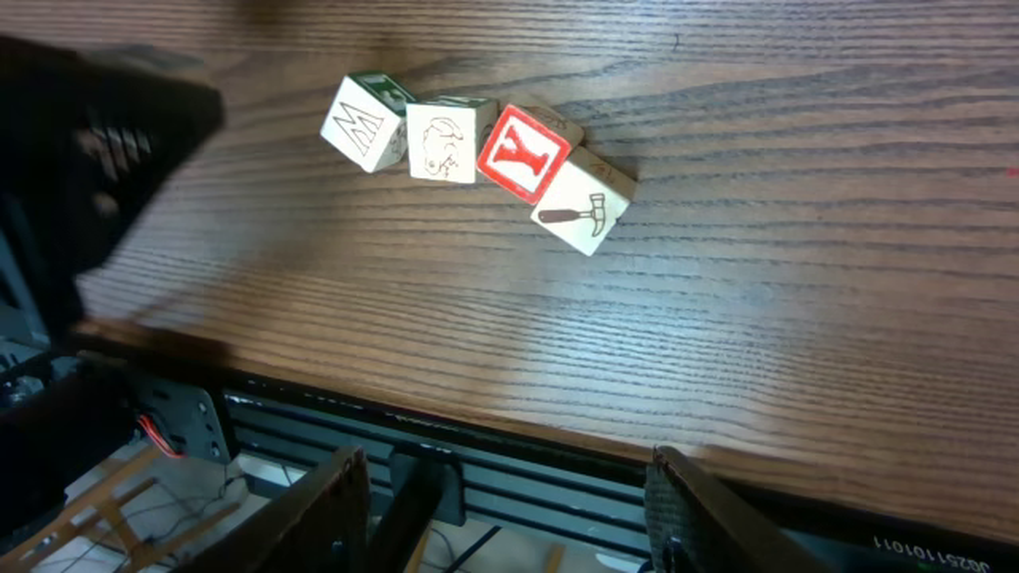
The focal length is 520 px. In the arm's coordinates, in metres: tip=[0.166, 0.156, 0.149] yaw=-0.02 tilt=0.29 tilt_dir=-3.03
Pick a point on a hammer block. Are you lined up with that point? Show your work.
Hammer block: at (589, 196)
Where the gripper would land: (598, 231)
Gap right in the picture ~ -0.004 m
Gap up in the picture ~ 0.014 m
Picture right, in the arm's axes = (cos(yaw), sin(yaw)) = (cos(-0.02), sin(-0.02)) = (1.000, -0.020)
Picture up, in the arm's axes = (-sin(yaw), cos(yaw)) = (0.020, 1.000)
Move = gap right * picture right + gap up * picture up = -0.004 * (1.000, -0.020) + 0.014 * (0.020, 1.000) = (-0.004, 0.014) m
Target = tip + move = (0.166, 0.156) + (-0.004, 0.014) = (0.162, 0.170) m
Length of the move = sqrt((-0.004)**2 + 0.014**2) = 0.015 m
Lined up (within 0.02 m)? 0.015 < 0.02, so yes
